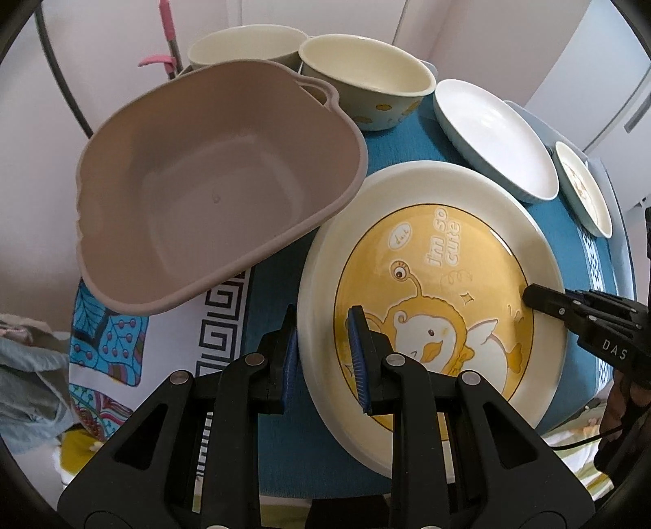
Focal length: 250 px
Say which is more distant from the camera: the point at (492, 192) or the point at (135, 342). Seen from the camera, of the point at (492, 192) and the point at (135, 342) the further one is the point at (492, 192).
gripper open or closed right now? open
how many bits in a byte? 8
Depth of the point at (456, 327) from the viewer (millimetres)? The depth at the point at (456, 327) is 125 mm.
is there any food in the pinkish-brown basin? no, it's empty
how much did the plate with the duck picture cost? can't tell from a photo
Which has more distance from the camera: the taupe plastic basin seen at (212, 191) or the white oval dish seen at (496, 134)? Depth comparison of the white oval dish seen at (496, 134) and the taupe plastic basin seen at (212, 191): the farther is the white oval dish.
